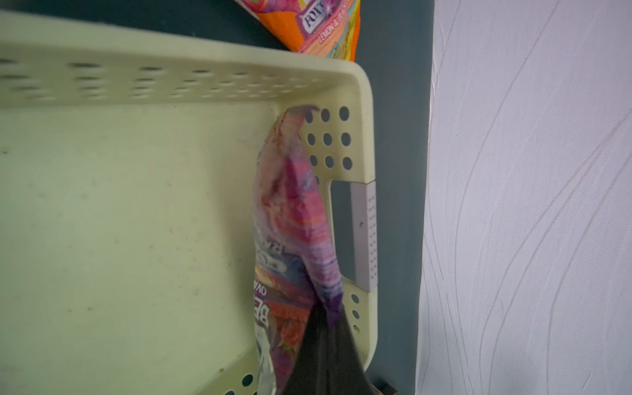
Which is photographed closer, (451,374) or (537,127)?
(537,127)

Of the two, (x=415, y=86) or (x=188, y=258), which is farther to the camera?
(x=415, y=86)

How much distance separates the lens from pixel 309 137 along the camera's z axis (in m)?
0.162

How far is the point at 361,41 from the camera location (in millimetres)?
252

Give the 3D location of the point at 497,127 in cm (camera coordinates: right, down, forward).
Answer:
(27.0, -9.4, 34.3)

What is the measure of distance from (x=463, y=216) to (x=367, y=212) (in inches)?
13.74

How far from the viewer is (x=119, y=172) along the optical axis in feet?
0.385

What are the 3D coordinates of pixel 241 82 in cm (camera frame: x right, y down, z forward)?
(-3.7, -4.7, 10.0)

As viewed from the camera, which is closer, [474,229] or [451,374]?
[474,229]

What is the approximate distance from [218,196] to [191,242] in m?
0.034

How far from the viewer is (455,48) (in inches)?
14.13

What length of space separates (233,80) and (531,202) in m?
0.435

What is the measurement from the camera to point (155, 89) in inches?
3.53

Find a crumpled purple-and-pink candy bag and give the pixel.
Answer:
(294,211)

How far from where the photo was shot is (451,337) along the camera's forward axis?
497mm

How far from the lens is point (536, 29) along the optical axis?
28.9cm

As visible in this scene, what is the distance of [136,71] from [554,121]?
43.8 centimetres

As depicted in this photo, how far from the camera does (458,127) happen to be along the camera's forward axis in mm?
382
